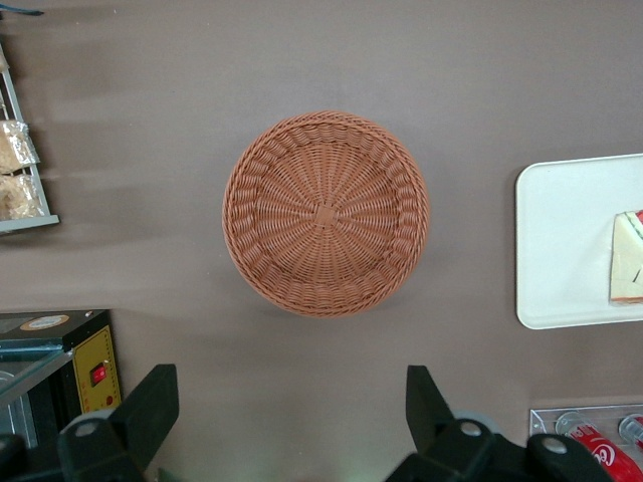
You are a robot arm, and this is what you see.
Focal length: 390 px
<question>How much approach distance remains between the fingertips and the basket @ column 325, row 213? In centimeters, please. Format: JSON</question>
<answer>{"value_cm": 44.2}</answer>
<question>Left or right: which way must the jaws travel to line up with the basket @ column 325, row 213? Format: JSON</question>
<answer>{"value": "right"}</answer>
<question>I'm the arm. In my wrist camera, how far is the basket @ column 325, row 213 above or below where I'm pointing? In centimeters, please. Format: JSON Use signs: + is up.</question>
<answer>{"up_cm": 3.0}</answer>
